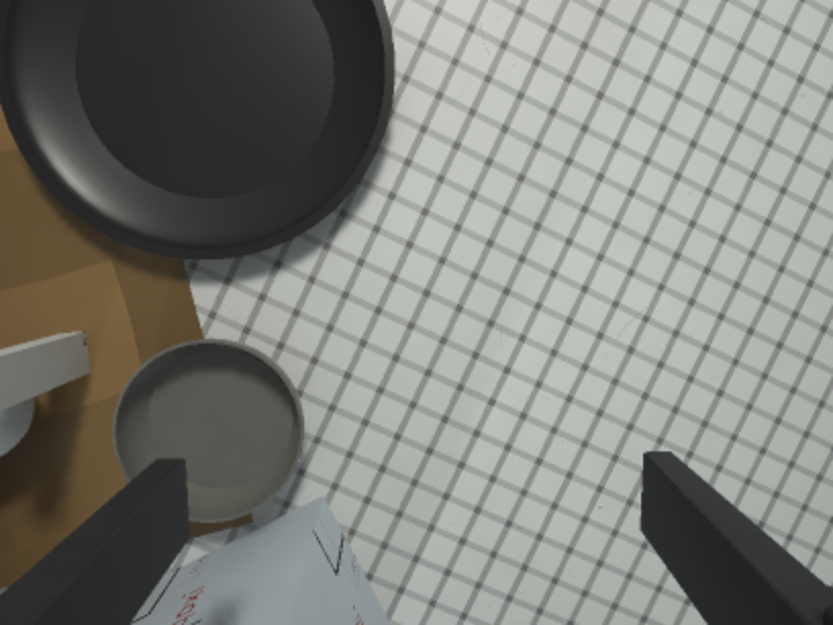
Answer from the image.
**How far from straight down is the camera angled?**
7°

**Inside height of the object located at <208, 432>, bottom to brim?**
1.7 centimeters

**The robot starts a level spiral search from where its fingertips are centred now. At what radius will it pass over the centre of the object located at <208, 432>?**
8.5 centimeters

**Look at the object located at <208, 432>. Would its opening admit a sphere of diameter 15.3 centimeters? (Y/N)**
N

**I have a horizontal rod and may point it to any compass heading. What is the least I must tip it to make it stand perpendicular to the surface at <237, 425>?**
90°

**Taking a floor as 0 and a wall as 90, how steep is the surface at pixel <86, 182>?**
23°

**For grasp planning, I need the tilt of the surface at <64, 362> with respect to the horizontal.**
90°

